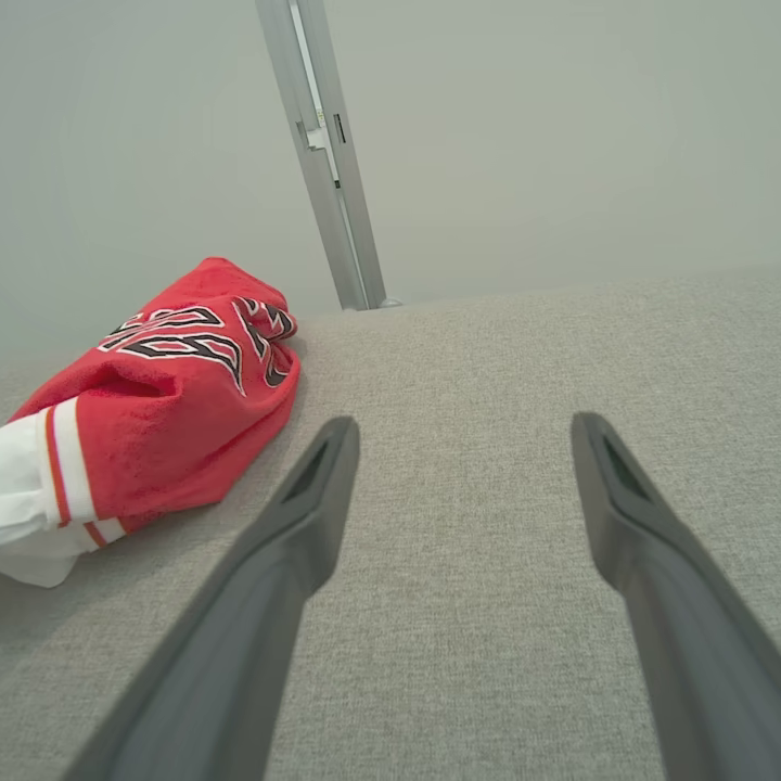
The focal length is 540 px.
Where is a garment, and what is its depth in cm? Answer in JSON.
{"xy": [131, 423], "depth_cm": 23.0}
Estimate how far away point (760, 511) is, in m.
0.234
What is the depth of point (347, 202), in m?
0.747
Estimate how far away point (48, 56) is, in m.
0.650
